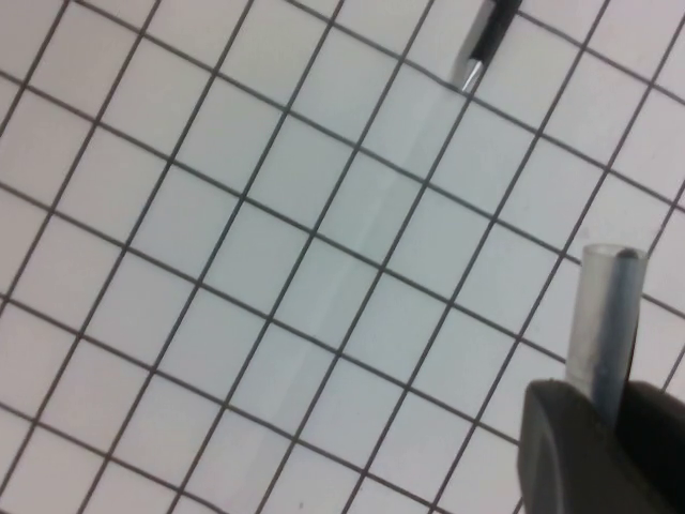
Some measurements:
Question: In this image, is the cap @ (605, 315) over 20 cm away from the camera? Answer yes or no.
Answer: No.

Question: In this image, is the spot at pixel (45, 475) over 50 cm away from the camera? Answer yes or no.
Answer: No.

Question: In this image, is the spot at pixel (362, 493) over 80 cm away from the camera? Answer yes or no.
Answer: No.

